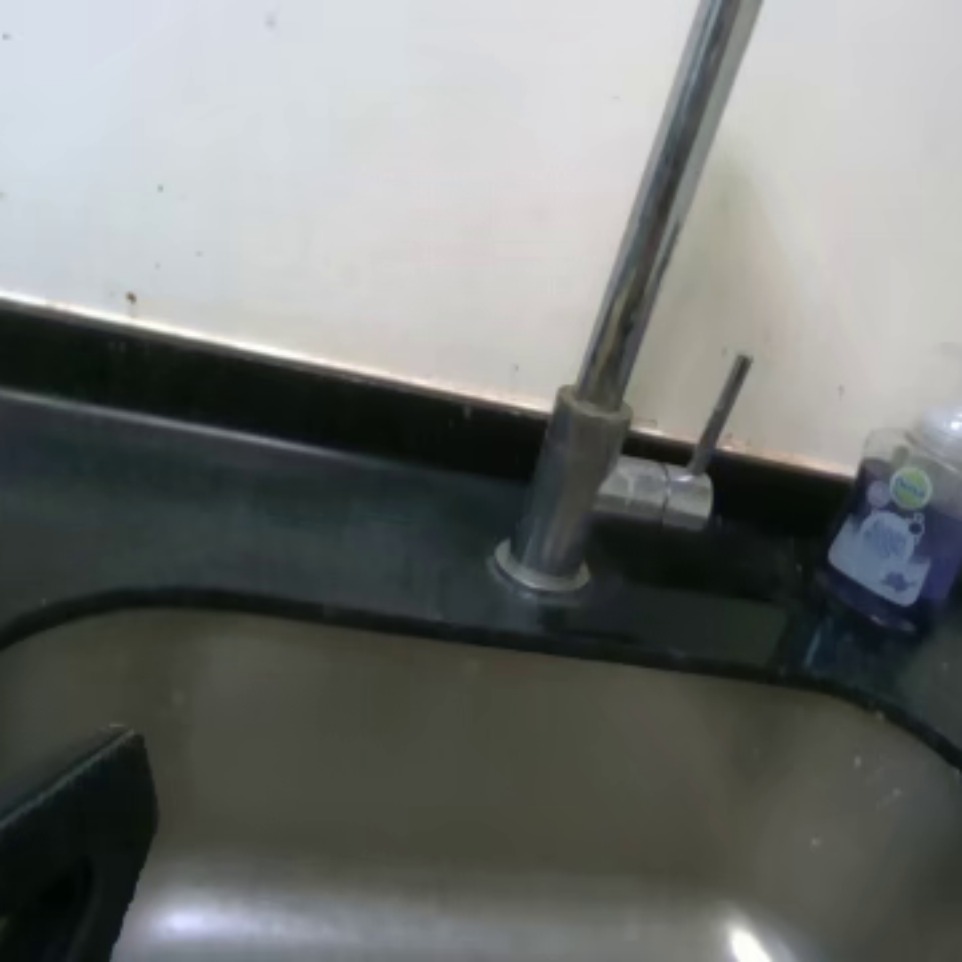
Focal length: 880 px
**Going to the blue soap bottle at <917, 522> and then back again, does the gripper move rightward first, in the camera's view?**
Yes

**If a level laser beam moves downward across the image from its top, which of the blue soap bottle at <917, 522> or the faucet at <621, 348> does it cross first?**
The faucet

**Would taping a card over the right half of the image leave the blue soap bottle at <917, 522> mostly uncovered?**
No

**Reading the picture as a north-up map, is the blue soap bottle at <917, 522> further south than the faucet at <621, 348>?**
Yes

